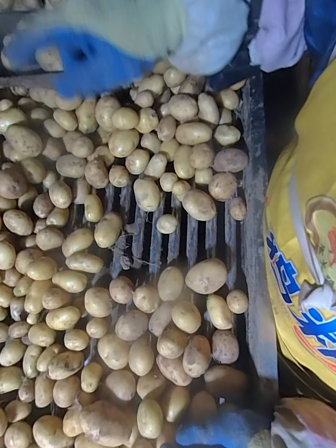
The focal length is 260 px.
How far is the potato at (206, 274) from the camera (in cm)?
39.6
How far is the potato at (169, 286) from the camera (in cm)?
40.6
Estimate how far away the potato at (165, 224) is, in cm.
43.7
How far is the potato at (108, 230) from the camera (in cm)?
43.7
